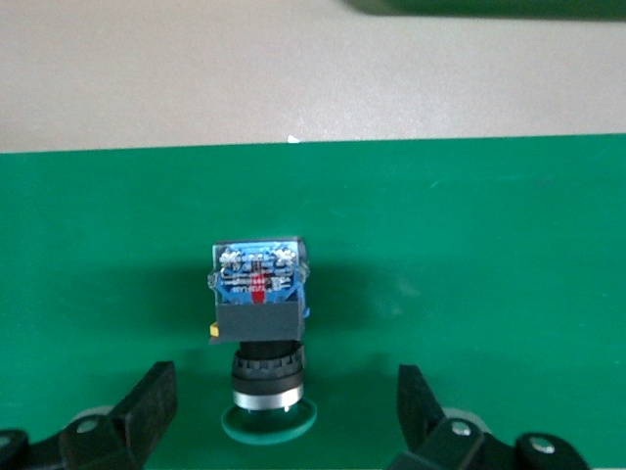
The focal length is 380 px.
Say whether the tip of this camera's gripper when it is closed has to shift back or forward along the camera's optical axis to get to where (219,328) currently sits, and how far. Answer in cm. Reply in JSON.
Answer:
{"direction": "back", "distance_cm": 2.2}

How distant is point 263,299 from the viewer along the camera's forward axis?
0.14 meters

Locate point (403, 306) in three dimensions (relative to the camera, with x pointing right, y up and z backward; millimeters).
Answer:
(39, -31, -166)

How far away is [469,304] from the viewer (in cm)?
16.5

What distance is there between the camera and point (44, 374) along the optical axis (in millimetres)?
173

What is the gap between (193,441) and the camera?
0.17 m

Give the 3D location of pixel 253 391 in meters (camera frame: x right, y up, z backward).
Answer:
(-0.024, -0.059, -0.145)

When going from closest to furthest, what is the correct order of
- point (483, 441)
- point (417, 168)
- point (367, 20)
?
point (483, 441) → point (417, 168) → point (367, 20)

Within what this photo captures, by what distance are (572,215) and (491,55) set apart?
4.69 inches

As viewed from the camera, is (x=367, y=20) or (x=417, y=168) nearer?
(x=417, y=168)

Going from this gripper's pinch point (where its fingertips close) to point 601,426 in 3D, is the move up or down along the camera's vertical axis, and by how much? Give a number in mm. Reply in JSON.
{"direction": "down", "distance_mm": 25}

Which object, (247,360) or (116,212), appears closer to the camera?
(247,360)

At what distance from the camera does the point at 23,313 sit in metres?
0.17

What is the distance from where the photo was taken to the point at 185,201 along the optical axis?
0.543 ft

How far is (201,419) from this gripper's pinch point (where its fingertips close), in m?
0.05

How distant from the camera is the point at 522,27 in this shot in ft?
0.73

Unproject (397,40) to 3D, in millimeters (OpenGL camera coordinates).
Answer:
(49, 118, -226)

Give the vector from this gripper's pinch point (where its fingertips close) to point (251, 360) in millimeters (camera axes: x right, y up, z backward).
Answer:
(-14, 12, 18)

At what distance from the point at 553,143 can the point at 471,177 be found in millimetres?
37

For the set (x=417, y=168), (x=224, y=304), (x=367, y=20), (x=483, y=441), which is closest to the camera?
(x=483, y=441)

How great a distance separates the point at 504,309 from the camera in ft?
0.54

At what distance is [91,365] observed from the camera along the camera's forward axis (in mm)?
172

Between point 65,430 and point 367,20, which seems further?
point 367,20

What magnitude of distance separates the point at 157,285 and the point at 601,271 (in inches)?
7.65

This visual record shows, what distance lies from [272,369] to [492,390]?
100mm

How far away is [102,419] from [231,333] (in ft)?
0.16

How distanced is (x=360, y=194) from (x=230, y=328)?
7.6 centimetres
